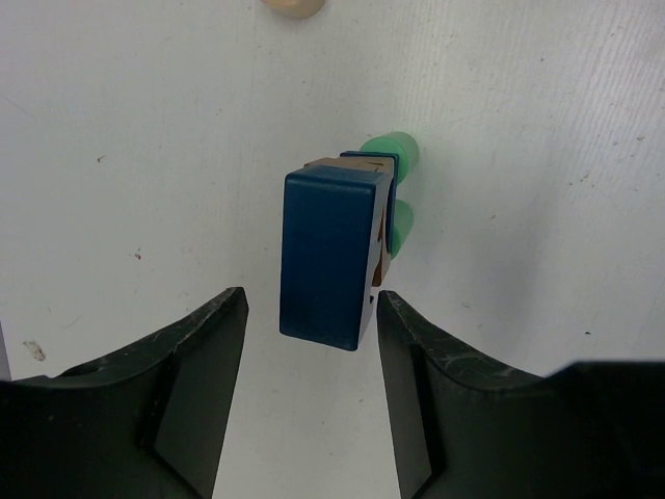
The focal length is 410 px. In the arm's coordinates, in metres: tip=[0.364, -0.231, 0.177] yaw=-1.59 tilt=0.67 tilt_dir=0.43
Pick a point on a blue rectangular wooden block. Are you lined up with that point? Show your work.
Blue rectangular wooden block: at (326, 260)
Spot straight below the gripper: (310, 299)
Gap right in the image ≈ 0.009 m
Gap up in the image ≈ 0.018 m
Image right, in the arm's axes = (cos(yaw), sin(yaw)) = (cos(-1.59), sin(-1.59)) = (-0.019, -1.000)
Image up, in the arm's axes = (-sin(yaw), cos(yaw)) = (1.000, -0.019)
Move = gap right * image right + gap up * image up = 0.009 * (-0.019, -1.000) + 0.018 * (1.000, -0.019) = (0.018, -0.009) m
Target = tip + move = (0.364, -0.231) + (0.018, -0.009) = (0.382, -0.240) m
Distance to move = sqrt(0.018^2 + (-0.009)^2) = 0.02012 m
Lined up (within 0.02 m)? 0.02012 >= 0.02, so no
